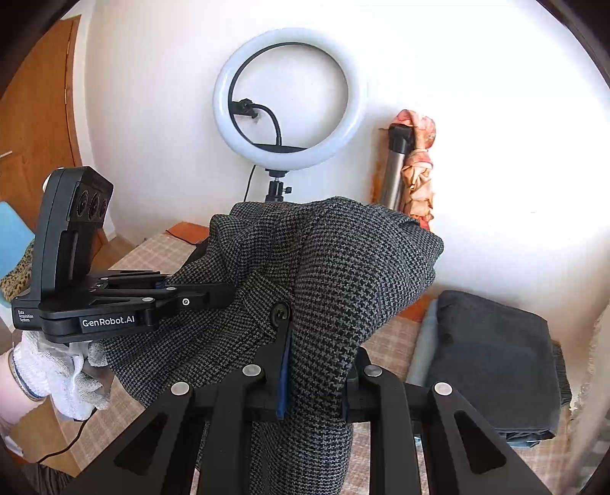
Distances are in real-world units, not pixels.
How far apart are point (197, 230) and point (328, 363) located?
68.1cm

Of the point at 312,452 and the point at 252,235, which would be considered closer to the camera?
the point at 312,452

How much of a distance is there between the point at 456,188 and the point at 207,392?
38.1 centimetres

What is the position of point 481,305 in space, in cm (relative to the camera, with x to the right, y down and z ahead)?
(29.5, 7.1, 31.7)

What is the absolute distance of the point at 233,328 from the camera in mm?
144

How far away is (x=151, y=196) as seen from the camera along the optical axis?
750 millimetres

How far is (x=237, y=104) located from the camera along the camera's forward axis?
32.8cm

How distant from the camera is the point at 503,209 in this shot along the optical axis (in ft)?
0.871

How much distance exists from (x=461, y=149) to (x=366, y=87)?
0.539ft

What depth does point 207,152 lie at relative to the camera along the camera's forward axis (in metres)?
0.494

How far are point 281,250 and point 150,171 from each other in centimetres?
82.9

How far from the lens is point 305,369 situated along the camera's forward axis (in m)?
0.083

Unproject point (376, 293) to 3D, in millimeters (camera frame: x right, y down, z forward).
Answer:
(27, 12, 89)

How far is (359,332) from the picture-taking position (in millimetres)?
82

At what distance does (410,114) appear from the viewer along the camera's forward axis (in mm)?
238

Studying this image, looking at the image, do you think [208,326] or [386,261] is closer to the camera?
[386,261]

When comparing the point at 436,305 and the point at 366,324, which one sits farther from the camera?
the point at 436,305
